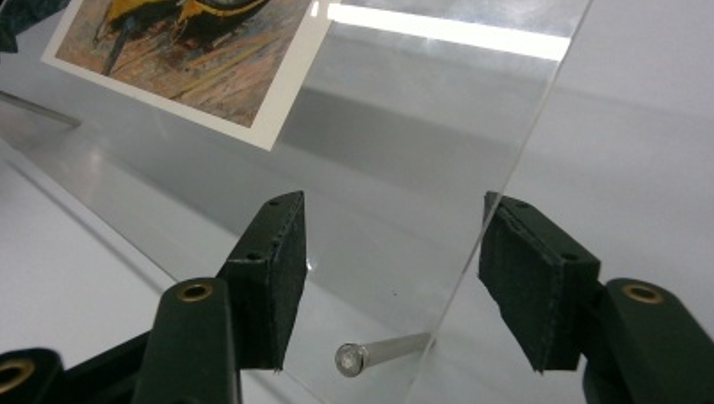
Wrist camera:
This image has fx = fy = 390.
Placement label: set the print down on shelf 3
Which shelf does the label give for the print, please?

Shelf 3

what depth is pixel (456, 93) at
In centimetres, please. Round it.

23 centimetres

From the camera, how far is pixel (444, 342) (centimetres)? Round it.

15 centimetres

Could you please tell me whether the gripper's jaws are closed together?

No, the jaws are apart.

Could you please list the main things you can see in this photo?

I can see a clear panel, a printed picture with a pale border, slim rods, a pale surface and the dark gripper jaws.

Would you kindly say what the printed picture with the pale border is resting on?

The printed picture appears to be on the clear, see-through panel.

